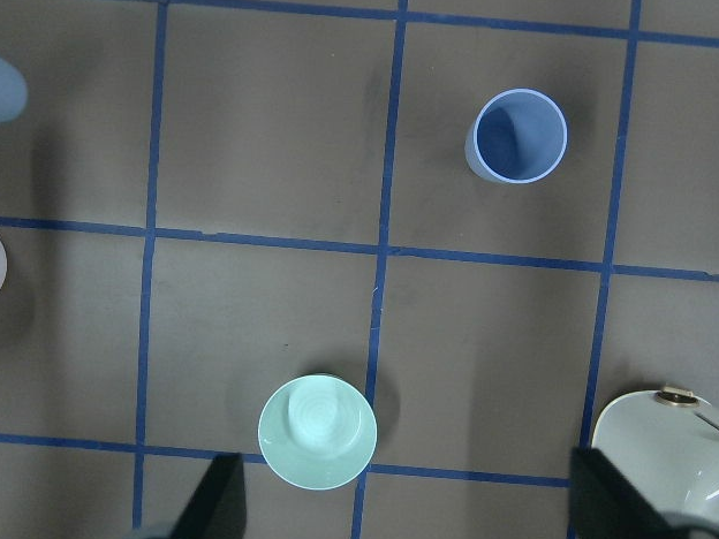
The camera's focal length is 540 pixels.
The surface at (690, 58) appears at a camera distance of 53.3 cm.
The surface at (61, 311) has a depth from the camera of 57.0 cm.
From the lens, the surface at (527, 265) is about 55.8 cm away.
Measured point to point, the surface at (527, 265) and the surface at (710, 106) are 24.3 cm apart.
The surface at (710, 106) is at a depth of 53.8 cm.
